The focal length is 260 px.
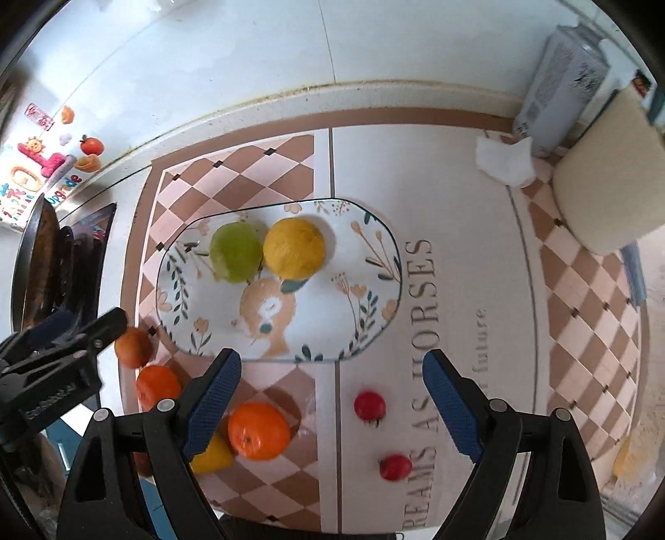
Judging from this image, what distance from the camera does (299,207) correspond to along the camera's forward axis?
25.7 cm

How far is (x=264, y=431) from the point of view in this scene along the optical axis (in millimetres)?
199

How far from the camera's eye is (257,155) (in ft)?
1.031

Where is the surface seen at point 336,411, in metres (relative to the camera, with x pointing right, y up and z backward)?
(0.006, -0.130, -0.234)

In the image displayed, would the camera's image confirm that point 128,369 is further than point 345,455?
Yes

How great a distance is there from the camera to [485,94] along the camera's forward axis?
9.57 inches

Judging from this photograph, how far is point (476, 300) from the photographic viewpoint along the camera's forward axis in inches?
9.29

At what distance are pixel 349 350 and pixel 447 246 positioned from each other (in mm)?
149

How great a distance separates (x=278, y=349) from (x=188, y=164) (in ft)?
1.068

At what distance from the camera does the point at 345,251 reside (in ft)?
0.846

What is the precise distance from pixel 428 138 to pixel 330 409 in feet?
1.141

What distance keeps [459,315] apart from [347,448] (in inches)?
7.04

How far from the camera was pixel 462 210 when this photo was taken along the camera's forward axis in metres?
0.257

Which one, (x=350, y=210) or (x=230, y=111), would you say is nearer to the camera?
(x=350, y=210)

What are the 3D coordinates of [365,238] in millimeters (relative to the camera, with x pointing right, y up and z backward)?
(35, 44, -250)

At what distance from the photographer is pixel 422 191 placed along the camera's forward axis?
0.269 meters

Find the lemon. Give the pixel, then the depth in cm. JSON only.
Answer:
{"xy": [294, 249], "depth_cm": 21.6}
